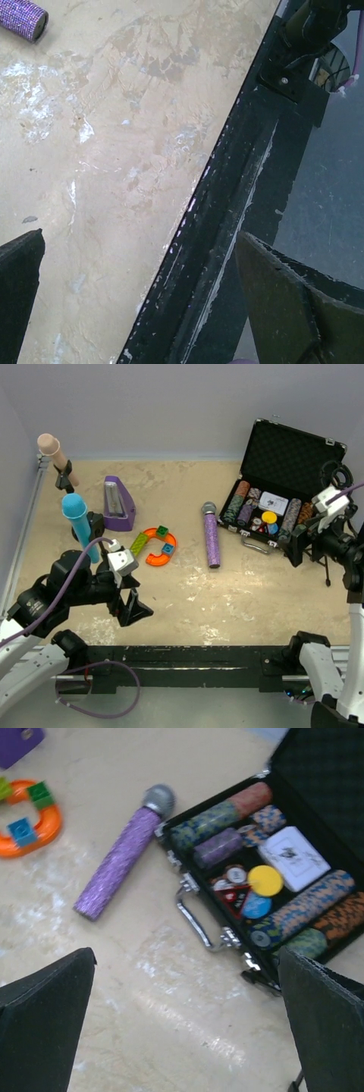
### Determine if the black rail seen at column 224, row 204 is positioned left of the end effector. Yes or no?
No.

### Quick check: fingertips to the black rail seen at column 224, row 204, along the approach axis, how far? Reply in plain English.
Roughly 15.7 centimetres ahead of the tips.

